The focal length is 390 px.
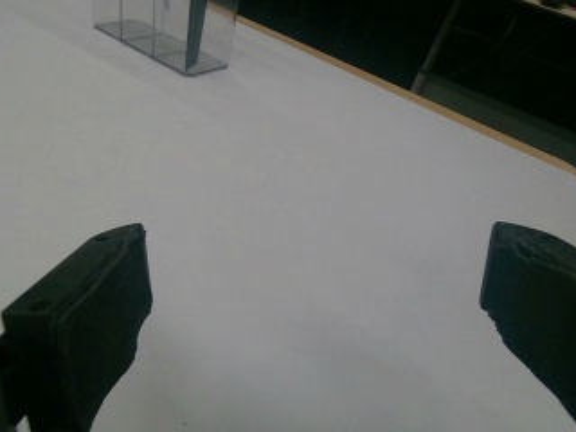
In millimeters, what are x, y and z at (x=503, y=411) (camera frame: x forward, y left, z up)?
(168, -92, -84)

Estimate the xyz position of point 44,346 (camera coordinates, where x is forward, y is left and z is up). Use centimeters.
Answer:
(5.8, 3.7, -2.0)

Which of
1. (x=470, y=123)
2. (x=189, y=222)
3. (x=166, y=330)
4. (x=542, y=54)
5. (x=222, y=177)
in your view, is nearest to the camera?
(x=166, y=330)

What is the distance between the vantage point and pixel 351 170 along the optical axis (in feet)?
0.952

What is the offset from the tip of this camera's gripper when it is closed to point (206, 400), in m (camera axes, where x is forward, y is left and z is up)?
(0.026, 0.036, -0.060)

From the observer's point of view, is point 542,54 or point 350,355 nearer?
point 350,355

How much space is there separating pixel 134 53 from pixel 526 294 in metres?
0.367

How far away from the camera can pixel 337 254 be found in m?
0.215

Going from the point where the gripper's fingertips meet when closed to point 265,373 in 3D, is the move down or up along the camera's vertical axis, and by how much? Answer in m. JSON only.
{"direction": "down", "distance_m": 0.055}

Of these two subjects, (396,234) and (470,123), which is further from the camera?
(470,123)

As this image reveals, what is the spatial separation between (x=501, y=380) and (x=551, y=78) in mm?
1704

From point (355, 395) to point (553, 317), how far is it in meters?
0.100

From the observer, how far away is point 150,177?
0.224 meters

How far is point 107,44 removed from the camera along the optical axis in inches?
13.81

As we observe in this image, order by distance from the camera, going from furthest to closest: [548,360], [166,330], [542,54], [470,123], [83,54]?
[542,54], [470,123], [83,54], [166,330], [548,360]

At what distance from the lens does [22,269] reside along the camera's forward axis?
0.518 ft

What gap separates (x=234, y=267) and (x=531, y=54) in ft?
5.681

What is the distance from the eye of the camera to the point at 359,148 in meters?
0.320

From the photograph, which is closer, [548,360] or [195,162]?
[548,360]

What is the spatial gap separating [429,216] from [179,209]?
0.166 metres

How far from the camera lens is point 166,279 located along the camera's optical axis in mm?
173

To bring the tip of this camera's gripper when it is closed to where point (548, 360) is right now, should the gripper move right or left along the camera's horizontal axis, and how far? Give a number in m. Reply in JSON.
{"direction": "right", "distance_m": 0.043}

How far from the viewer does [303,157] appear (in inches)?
11.23

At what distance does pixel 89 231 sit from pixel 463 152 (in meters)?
0.323

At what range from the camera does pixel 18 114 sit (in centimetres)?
23.6

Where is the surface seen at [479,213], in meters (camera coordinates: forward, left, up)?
(0.289, -0.140, 0.002)

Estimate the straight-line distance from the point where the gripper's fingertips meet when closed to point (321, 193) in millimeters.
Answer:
146
